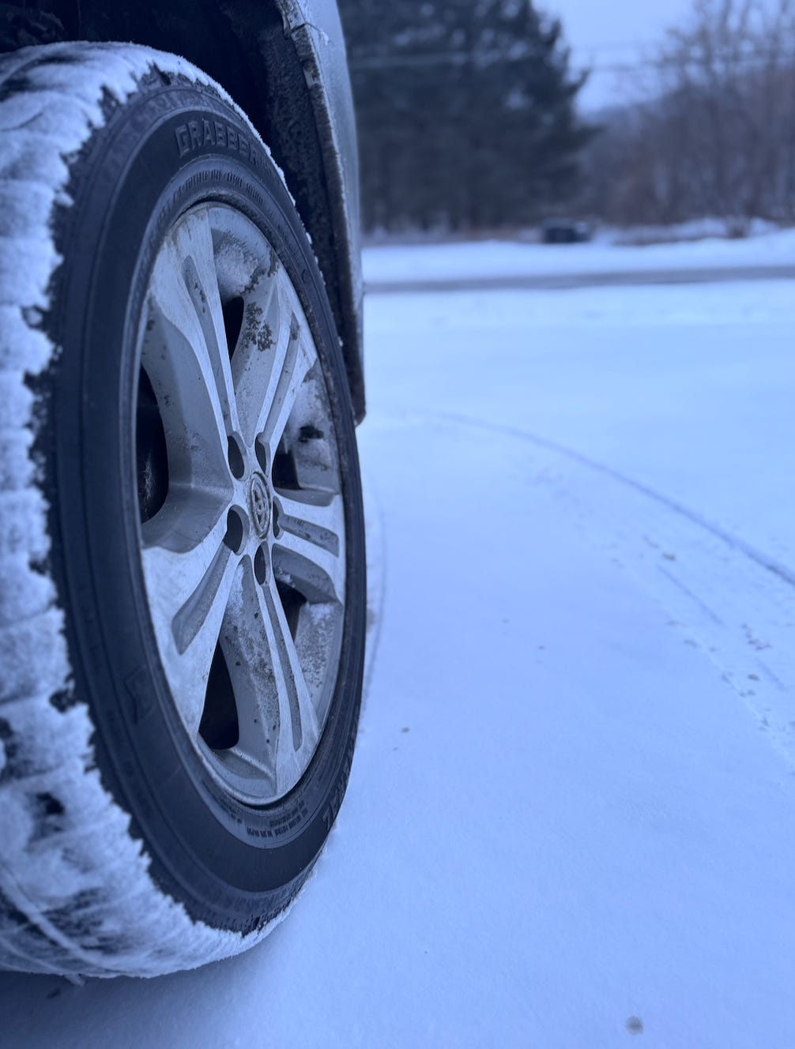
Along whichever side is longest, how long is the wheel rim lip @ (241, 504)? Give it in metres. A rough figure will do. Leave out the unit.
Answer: 0.5
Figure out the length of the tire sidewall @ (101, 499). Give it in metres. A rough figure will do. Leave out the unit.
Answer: 0.6
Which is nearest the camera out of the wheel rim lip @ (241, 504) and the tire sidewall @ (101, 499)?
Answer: tire sidewall
